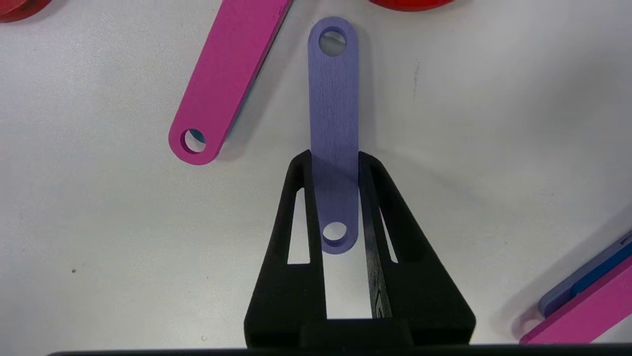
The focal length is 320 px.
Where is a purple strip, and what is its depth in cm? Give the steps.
Location: (333, 99)
Endpoints: (310, 136), (358, 135)
Span in the image = sqrt((358 - 310)**2 + (136 - 135)**2) = 48 px
True span ~ 1.7 cm
Depth = focal length * true span / span in the image = 320 * 1.7 / 48 = 11.3 cm
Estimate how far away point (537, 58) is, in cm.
11.8
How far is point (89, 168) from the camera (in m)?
0.14
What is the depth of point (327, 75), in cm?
10.7
